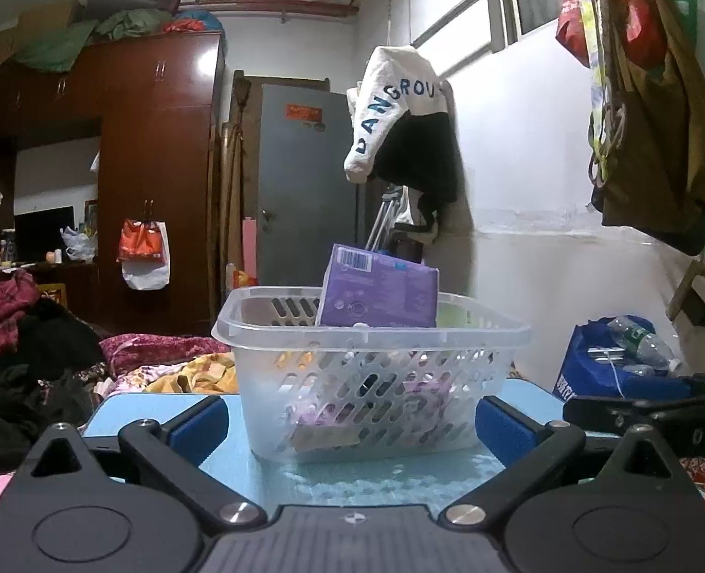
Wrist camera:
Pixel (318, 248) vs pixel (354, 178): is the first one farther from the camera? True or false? True.
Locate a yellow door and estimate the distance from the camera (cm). Can't see any yellow door.
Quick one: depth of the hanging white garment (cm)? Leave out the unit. 126
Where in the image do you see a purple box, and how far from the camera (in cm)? (381, 288), 38 cm
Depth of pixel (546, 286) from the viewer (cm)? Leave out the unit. 100
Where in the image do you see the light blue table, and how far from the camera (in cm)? (330, 482), 29 cm
